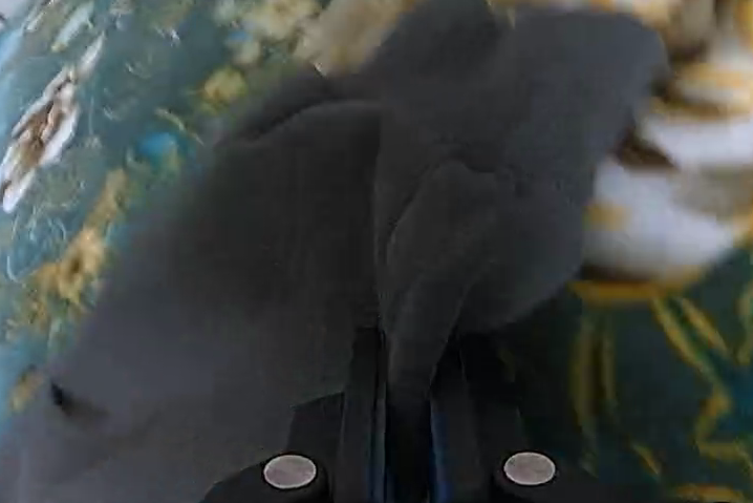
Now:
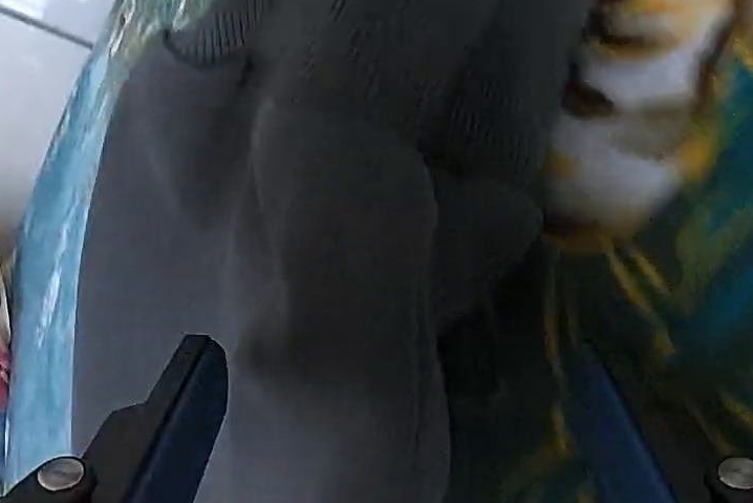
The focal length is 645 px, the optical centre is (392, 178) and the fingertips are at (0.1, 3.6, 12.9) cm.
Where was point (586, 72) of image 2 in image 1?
[643, 128]
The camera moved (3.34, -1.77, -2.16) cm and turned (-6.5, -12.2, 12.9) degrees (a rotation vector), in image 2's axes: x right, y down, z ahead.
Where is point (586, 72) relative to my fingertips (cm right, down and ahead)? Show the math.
Same point in image 1: (643, 128)
Lens distortion: small
With the camera's turn undone = (643, 128) rotated by (6.5, 12.2, -12.9) degrees = (795, -36)
Disparity in x = 795 - 586 = 209 px
Pixels from centre = 795 - 392 = 403 px
Depth = (focal length * move right - pixels from centre * move ahead) / disparity = (645 * 3.34 - 403 * (-2.16)) / 209 = (2154.3 - (-870.48)) / 209 = 3024.78 / 209 = 14.5 cm
Right of the camera ~ 4.5 cm
Down from the camera ~ -2.4 cm
From the fingertips = (right, down, depth) - fingertips = (4.5, -2.4, 14.5) - (0.1, 3.6, 12.9) = (4.4, -6.0, 1.6) cm
Between the fingers? no
